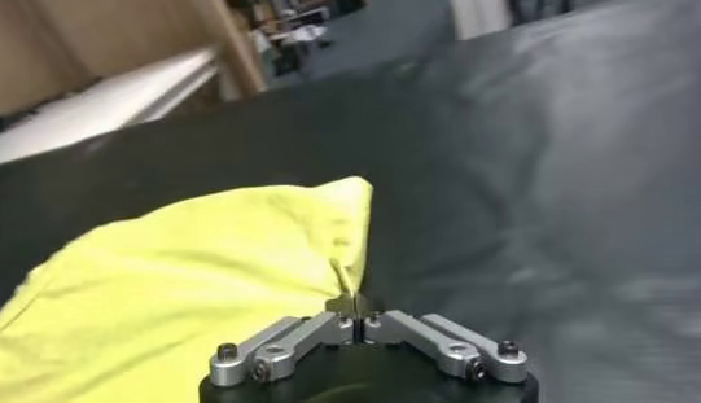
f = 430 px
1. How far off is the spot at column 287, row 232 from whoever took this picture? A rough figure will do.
approx. 29 cm
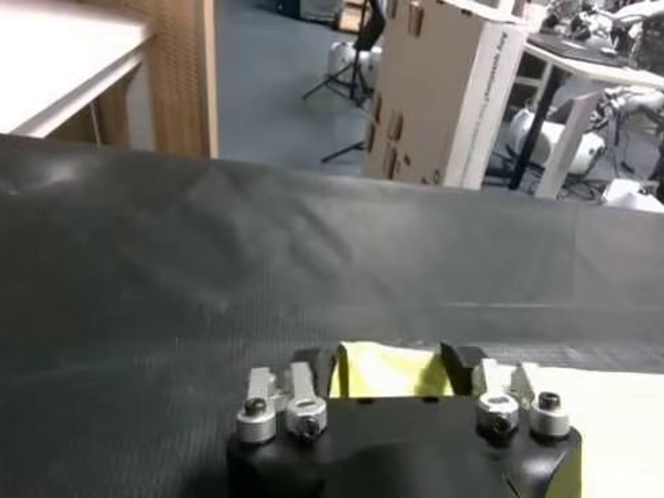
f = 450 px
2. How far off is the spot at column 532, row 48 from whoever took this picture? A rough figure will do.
approx. 128 cm
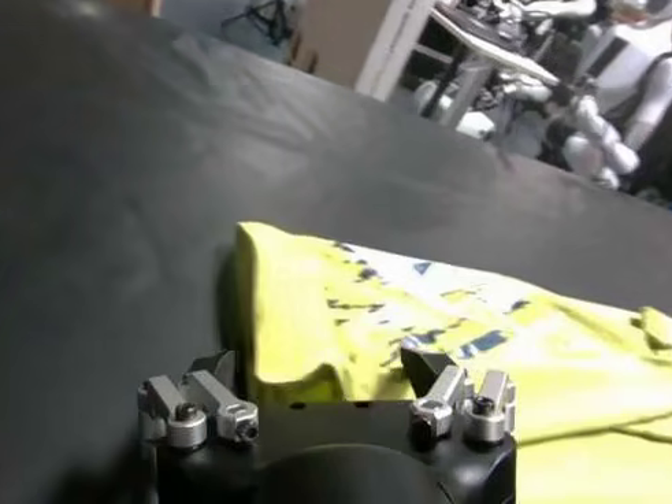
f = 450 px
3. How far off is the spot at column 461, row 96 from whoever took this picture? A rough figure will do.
approx. 161 cm
